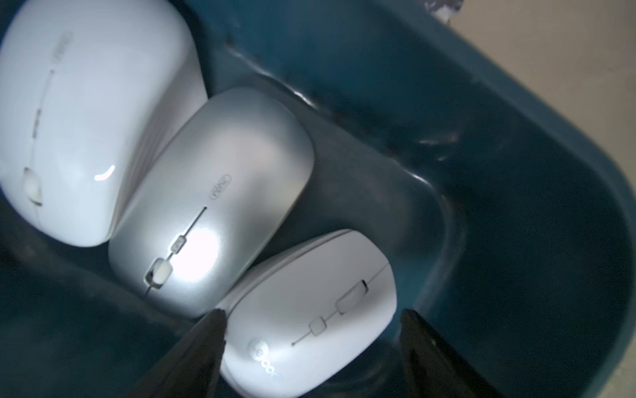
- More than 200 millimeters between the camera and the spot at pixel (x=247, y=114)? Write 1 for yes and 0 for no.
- 0
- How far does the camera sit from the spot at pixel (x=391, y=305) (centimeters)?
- Its depth is about 10.9 centimeters.
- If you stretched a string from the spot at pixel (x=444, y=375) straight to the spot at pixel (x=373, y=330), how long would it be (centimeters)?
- approx 4.1 centimeters
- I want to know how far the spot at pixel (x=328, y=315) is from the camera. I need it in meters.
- 0.099 meters from the camera.
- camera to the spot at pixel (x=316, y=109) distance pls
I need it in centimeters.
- It's about 11.4 centimeters away.
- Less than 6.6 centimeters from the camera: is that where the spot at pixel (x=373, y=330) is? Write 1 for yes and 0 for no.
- 0
